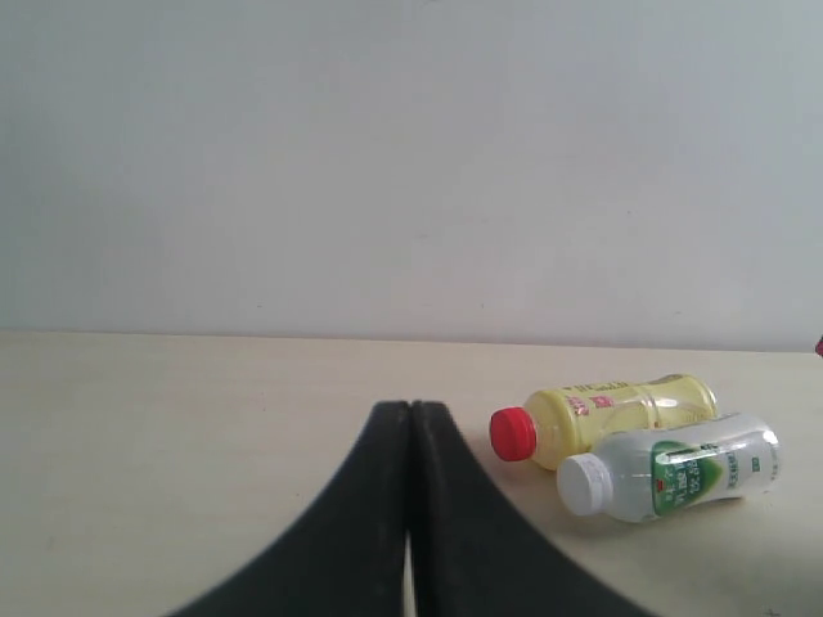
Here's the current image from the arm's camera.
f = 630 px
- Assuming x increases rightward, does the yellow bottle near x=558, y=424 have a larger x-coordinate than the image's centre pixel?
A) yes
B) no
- A
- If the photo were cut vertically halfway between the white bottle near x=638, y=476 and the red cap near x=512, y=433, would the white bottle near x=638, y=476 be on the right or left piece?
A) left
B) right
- B
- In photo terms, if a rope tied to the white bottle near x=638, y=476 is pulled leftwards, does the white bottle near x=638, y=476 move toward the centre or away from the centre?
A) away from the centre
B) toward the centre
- B
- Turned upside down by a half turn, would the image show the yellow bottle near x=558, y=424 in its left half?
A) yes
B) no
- A
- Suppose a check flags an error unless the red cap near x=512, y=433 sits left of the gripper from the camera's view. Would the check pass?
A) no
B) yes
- A
